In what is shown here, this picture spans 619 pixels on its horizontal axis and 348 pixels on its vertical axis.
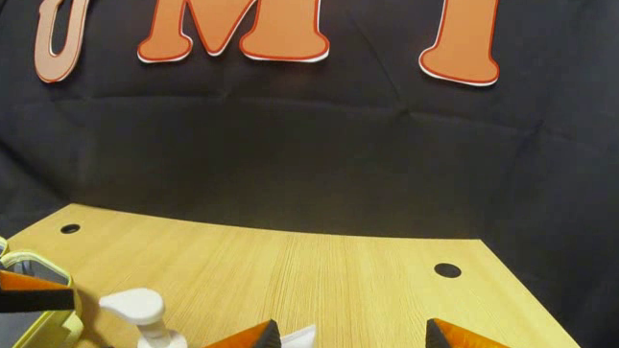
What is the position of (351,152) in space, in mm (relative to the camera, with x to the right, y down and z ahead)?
(38, -22, 277)

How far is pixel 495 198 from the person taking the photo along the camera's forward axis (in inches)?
11.16

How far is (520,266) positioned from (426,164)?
8.91 inches

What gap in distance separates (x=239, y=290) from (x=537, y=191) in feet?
1.070

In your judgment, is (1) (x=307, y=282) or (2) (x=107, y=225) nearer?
(1) (x=307, y=282)

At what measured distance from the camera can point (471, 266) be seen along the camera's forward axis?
27.9cm

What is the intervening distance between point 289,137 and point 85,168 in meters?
0.267

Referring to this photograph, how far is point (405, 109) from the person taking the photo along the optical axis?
0.255 m

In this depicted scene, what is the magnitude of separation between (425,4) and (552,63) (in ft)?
0.480

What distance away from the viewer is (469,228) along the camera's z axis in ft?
1.000

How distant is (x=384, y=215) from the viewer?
12.05 inches

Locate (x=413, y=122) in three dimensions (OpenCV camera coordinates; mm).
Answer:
(91, -53, 259)

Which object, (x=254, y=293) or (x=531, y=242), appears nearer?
(x=254, y=293)

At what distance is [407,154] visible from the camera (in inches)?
10.73

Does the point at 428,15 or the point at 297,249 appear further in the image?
the point at 297,249

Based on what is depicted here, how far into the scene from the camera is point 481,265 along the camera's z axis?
0.282 m

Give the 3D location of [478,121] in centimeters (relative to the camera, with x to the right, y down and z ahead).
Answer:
(15.5, -5.8, 25.2)

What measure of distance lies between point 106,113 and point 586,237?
2.052 feet

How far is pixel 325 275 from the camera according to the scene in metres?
0.260

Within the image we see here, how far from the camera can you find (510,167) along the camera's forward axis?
26.7cm

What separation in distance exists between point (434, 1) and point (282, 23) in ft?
0.432
